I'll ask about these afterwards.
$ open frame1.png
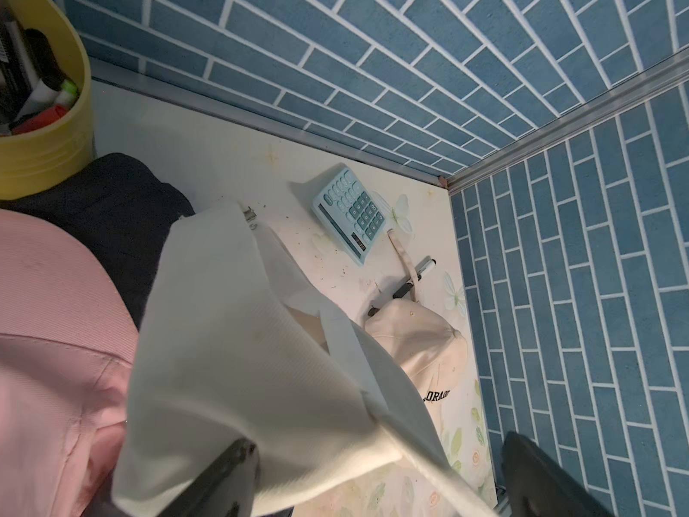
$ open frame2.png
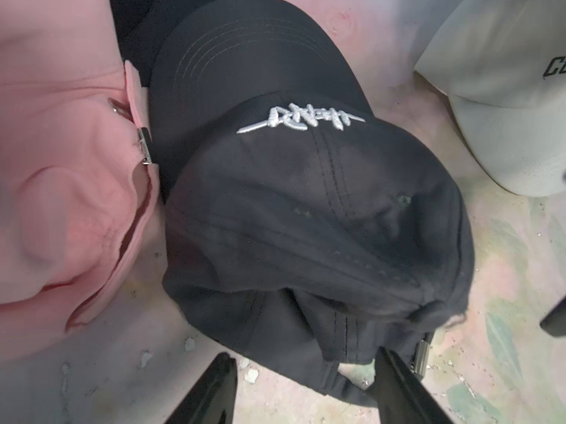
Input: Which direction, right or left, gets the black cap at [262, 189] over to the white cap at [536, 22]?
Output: Right.
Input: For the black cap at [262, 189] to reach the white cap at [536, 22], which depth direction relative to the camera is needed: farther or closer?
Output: Farther.
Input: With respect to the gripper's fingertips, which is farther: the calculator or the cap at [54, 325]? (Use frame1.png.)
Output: The calculator.
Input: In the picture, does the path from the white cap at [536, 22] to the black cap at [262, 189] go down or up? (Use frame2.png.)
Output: Down.
